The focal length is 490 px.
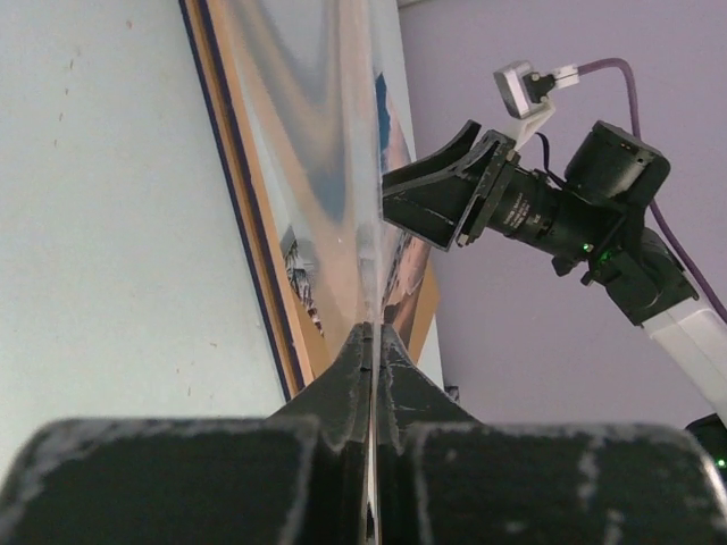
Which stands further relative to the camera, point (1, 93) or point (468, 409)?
point (468, 409)

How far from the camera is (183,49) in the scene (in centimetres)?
34.6

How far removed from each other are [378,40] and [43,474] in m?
0.760

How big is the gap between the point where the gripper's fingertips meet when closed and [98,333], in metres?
0.190

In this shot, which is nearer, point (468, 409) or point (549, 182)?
point (549, 182)

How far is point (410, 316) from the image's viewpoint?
28.89 inches

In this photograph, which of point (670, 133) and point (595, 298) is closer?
point (670, 133)

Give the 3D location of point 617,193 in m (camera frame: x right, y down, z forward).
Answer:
(0.213, -0.066, 0.402)

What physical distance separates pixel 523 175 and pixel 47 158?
13.18 inches

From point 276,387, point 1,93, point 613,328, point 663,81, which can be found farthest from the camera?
point 613,328

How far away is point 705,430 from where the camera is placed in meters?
0.469

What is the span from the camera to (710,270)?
2.485 ft

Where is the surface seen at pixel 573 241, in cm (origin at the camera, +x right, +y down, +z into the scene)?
(18.4, -2.7, 42.2)

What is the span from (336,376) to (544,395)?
888mm

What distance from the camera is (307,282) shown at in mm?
455

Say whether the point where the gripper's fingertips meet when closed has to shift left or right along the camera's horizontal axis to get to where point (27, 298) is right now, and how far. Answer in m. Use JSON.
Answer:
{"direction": "left", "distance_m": 0.163}

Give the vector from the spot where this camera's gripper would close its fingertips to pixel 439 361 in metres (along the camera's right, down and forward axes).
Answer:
(0.131, 0.139, 0.714)

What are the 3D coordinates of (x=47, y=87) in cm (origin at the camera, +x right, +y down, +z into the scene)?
(-16.1, -9.4, 25.3)

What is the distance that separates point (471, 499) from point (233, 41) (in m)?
0.402

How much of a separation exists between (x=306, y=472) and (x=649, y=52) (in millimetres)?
907

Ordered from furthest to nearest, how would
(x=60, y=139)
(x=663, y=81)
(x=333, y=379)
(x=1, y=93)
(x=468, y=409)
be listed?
(x=468, y=409) → (x=663, y=81) → (x=60, y=139) → (x=1, y=93) → (x=333, y=379)

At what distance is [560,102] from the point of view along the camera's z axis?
2.624 ft

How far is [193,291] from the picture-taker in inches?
13.19

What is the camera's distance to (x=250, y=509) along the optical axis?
0.031 m

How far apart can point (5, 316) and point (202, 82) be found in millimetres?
211

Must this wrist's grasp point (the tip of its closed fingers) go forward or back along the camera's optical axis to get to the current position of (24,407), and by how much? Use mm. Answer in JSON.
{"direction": "forward", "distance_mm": 81}

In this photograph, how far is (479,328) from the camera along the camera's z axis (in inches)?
36.10
